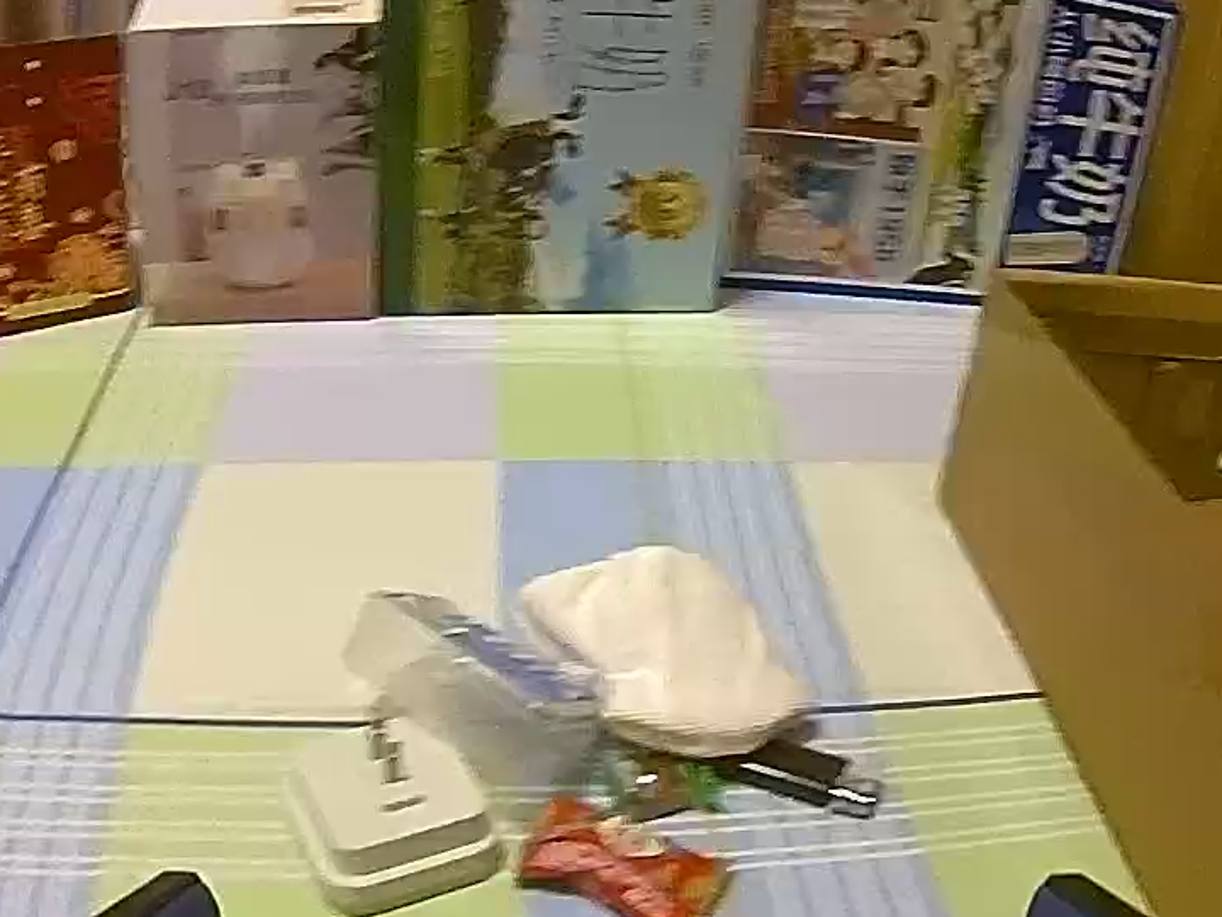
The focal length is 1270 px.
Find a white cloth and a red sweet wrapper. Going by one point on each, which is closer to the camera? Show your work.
White cloth: pixel (664, 644), depth ≈ 46.5 cm
Red sweet wrapper: pixel (627, 865), depth ≈ 41.8 cm
Comparison: 41.8 < 46.5
Closer to the camera: red sweet wrapper
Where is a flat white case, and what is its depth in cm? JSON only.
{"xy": [392, 831], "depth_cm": 40.2}
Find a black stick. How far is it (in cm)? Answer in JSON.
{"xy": [805, 768], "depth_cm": 47.0}
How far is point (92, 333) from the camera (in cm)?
68.5
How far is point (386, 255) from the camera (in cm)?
69.9
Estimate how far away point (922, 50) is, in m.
0.70
